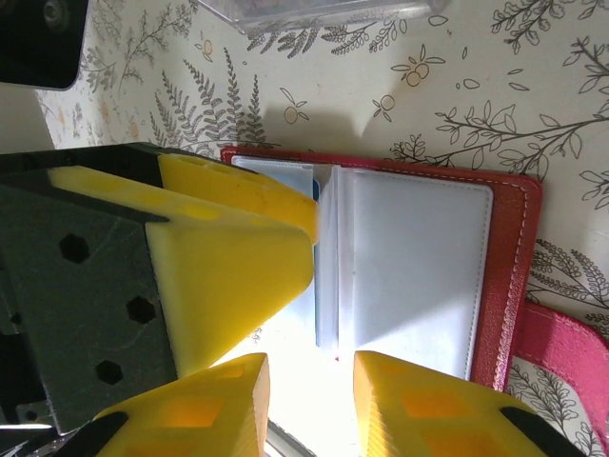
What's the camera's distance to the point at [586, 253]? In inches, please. 4.2 in
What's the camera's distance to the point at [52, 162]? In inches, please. 4.3 in
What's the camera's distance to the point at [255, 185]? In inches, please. 5.2 in
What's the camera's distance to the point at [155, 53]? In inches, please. 9.7 in
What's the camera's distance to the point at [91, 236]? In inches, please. 2.8 in
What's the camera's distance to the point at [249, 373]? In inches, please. 3.1 in
